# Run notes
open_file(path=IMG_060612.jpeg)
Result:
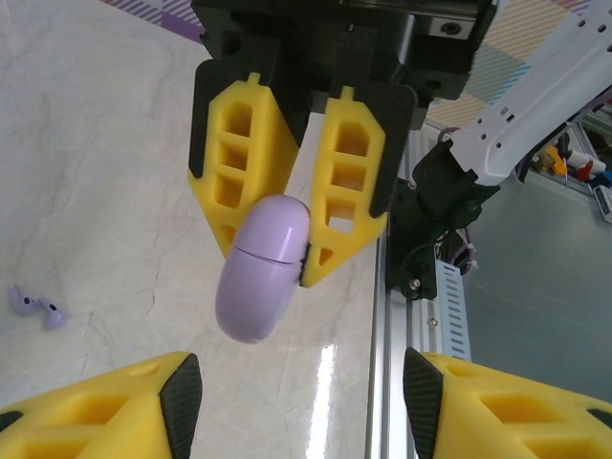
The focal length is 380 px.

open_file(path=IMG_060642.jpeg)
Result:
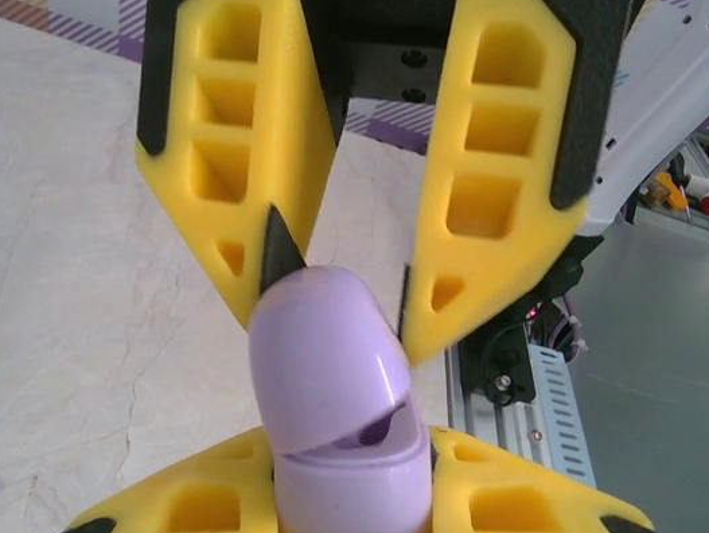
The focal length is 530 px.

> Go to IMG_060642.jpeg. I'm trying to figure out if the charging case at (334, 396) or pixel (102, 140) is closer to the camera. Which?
The charging case at (334, 396)
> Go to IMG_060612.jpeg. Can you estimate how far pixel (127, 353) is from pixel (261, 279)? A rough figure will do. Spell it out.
Twenty-eight centimetres
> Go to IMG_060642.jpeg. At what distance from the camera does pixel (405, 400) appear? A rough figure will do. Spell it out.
Seven centimetres
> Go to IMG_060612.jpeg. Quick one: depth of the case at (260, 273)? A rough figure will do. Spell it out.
Ten centimetres
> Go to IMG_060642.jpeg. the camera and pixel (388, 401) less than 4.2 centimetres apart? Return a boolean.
False
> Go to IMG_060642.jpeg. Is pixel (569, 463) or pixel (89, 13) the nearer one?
Pixel (569, 463)
